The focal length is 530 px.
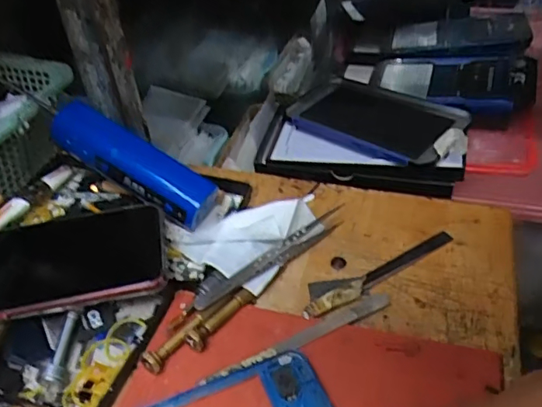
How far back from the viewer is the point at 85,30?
14.01 inches

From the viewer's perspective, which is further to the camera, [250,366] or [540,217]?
[540,217]

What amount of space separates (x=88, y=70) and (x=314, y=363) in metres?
0.256

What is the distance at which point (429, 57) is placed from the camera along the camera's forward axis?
1.828 feet

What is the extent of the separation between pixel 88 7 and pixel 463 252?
303 millimetres

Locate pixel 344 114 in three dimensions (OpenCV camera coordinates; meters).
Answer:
(0.070, -0.085, 0.504)

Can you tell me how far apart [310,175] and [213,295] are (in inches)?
6.67

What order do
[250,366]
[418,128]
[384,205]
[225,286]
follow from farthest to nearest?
[418,128] → [384,205] → [225,286] → [250,366]

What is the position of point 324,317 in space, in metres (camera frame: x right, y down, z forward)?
(0.034, 0.071, 0.332)

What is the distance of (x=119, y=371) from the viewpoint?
0.317 m

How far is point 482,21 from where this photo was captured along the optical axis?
0.597 meters

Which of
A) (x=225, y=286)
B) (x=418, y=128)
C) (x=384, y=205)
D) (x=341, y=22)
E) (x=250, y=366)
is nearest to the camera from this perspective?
(x=250, y=366)

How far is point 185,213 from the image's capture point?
15.02 inches

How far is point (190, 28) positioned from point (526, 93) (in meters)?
0.504

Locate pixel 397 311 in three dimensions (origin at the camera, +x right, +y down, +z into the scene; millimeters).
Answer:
(81, 68, 338)

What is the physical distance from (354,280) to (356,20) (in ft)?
1.237

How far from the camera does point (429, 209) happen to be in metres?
0.403

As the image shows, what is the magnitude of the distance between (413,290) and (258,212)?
0.117 metres

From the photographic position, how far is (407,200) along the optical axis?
41.4 cm

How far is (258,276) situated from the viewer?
1.154 ft

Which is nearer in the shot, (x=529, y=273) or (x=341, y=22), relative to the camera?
(x=529, y=273)

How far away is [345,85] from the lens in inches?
20.72
